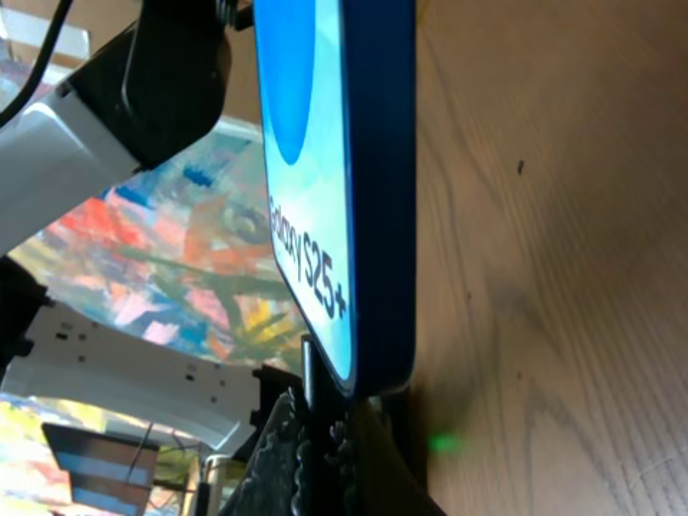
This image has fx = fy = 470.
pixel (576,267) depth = 32.2 centimetres.
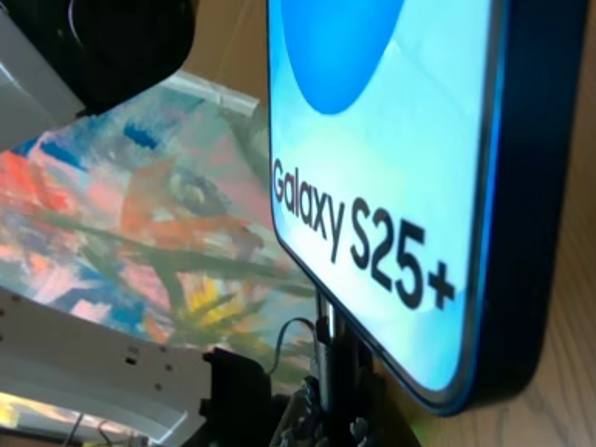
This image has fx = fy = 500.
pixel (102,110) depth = 22.5 centimetres.
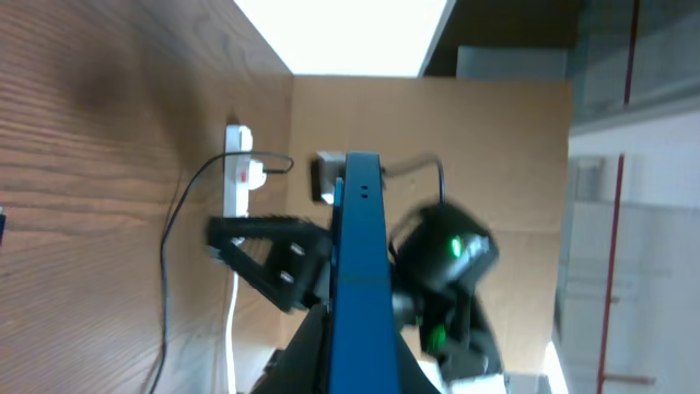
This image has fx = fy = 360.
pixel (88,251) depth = 32.2 centimetres.
